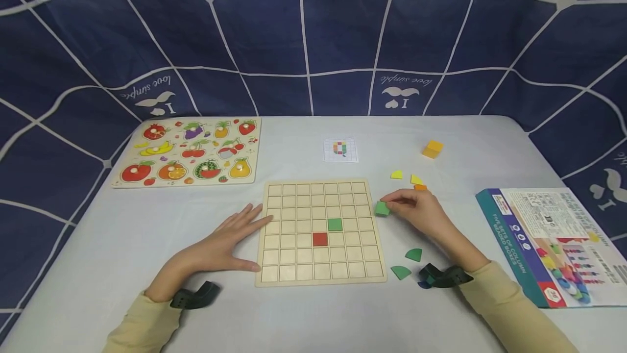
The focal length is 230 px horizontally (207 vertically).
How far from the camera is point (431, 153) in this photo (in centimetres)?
52.4

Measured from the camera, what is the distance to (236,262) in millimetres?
368

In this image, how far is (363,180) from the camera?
49.2 cm

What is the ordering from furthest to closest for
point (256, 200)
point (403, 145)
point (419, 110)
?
point (419, 110), point (403, 145), point (256, 200)

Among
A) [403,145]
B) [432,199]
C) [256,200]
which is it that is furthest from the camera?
[403,145]

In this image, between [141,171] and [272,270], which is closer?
[272,270]

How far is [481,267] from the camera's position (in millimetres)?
314

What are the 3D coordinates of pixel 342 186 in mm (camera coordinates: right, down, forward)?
(54, 23, 484)

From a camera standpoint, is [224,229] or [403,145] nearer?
[224,229]

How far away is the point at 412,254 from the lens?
401 mm

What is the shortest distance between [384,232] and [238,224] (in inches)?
10.69

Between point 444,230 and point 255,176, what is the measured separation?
1.227 ft

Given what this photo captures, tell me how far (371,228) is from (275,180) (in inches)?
8.96

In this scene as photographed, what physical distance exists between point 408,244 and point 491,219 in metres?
0.177

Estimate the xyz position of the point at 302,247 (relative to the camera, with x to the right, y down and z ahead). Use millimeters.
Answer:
(-26, 142, 406)

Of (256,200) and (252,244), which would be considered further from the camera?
(256,200)

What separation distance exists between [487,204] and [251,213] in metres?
0.462

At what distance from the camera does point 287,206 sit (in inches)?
17.88

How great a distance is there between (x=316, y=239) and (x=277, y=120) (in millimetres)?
365

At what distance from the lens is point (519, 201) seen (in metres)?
0.429

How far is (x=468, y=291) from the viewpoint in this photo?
12.85 inches

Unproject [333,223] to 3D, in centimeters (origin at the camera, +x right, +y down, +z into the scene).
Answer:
(3.1, 10.0, 43.2)

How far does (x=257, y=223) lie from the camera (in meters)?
0.417
